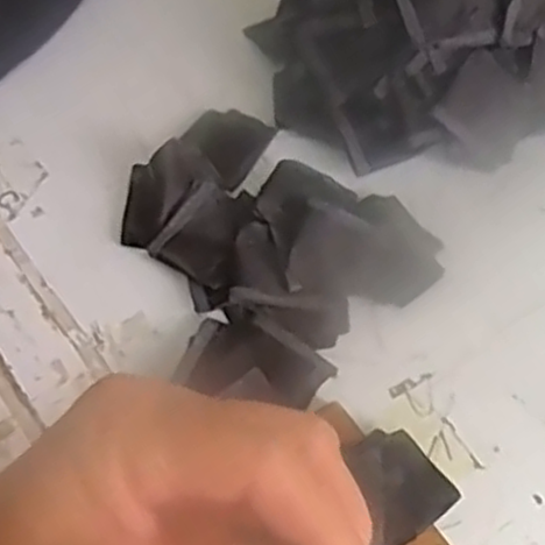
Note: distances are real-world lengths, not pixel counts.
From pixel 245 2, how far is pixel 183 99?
0.100 meters

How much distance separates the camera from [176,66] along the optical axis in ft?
1.920

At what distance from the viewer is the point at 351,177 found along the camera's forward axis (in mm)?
531

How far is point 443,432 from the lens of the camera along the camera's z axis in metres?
0.459

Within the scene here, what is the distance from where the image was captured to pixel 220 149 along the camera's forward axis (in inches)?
21.05

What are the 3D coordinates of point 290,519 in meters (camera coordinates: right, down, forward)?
(0.004, 0.053, 0.184)

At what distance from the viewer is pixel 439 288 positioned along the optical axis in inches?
19.61

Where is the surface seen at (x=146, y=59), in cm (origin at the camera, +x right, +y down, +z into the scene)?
(-8.4, -14.2, 58.5)

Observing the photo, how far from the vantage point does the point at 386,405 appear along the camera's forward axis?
18.37 inches

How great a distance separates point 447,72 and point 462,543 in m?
0.270

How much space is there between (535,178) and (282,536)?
40.2 centimetres

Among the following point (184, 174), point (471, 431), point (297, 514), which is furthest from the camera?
point (184, 174)

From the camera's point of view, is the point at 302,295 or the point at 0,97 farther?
the point at 0,97

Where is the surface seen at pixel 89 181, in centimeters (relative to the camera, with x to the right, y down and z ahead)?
(-11.3, -5.6, 54.3)

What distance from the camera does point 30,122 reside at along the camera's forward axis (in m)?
0.572

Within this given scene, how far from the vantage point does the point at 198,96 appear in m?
0.578

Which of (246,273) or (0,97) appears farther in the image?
(0,97)

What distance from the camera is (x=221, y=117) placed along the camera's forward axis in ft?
1.836

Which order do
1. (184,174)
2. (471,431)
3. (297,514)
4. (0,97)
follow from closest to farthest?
(297,514) → (471,431) → (184,174) → (0,97)

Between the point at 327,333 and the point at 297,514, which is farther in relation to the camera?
the point at 327,333

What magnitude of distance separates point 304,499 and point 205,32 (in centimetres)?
47.2

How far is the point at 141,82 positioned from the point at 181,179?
0.346 feet

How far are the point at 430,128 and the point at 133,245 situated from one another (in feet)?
0.629
